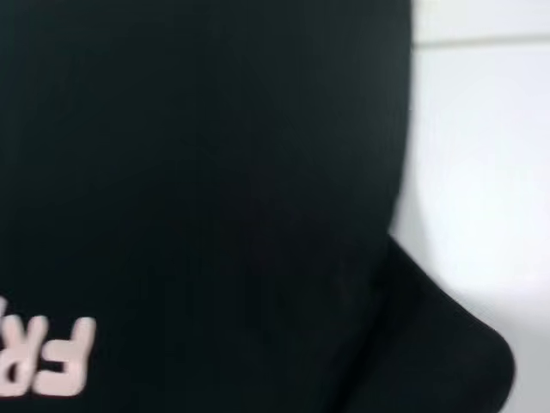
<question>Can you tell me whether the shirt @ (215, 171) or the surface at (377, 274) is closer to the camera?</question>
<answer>It's the surface at (377, 274).</answer>
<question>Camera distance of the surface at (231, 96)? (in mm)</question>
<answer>Somewhere near 357 mm.</answer>
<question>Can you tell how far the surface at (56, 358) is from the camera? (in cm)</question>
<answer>Roughly 31.7 cm.</answer>
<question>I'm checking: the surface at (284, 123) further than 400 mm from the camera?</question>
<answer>No.</answer>
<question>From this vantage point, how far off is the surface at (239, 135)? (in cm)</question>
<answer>I'd estimate 34.2 cm.</answer>
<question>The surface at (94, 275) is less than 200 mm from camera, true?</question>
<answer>No.</answer>
